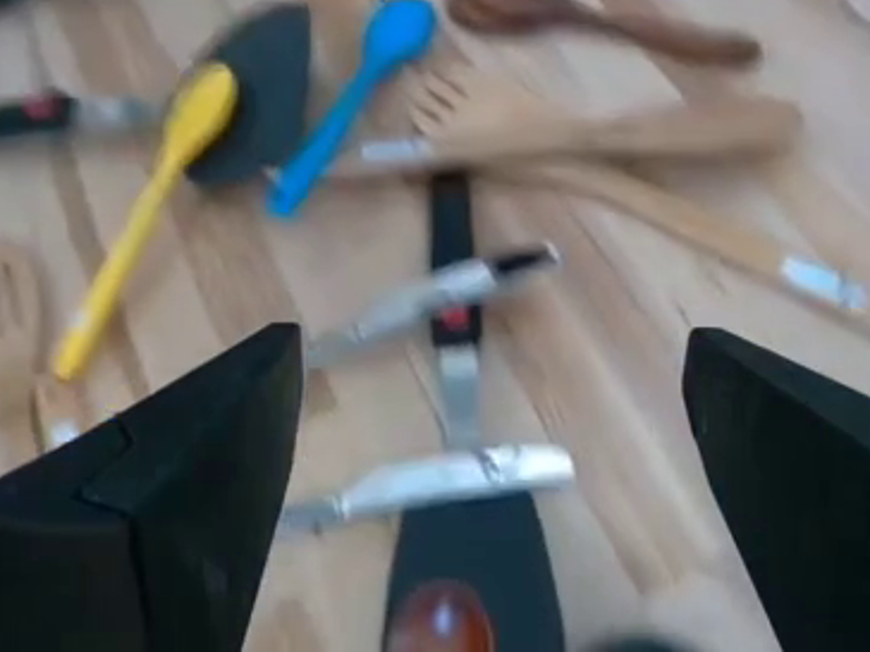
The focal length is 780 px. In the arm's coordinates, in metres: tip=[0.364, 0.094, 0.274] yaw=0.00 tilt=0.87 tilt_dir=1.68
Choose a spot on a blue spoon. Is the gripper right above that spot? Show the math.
Blue spoon: at (400, 32)
Going straight down, the gripper lands at: (526, 560)
Gap right in the image ≈ -0.062 m
Gap up in the image ≈ 0.322 m
Image right, in the arm's axes = (cos(yaw), sin(yaw)) = (cos(0.00), sin(0.00)) = (1.000, 0.000)
Image up, in the arm's axes = (-sin(yaw), cos(yaw)) = (0.000, 1.000)
Move = gap right × image right + gap up × image up = -0.062 × (1.000, 0.000) + 0.322 × (0.000, 1.000) = (-0.062, 0.322) m
Target = tip + move = (0.364, 0.094) + (-0.062, 0.322) = (0.302, 0.416) m
Distance to move = √((-0.062)² + 0.322²) = 0.328 m
Lined up (within 0.02 m)? 0.328 ≥ 0.02, so no
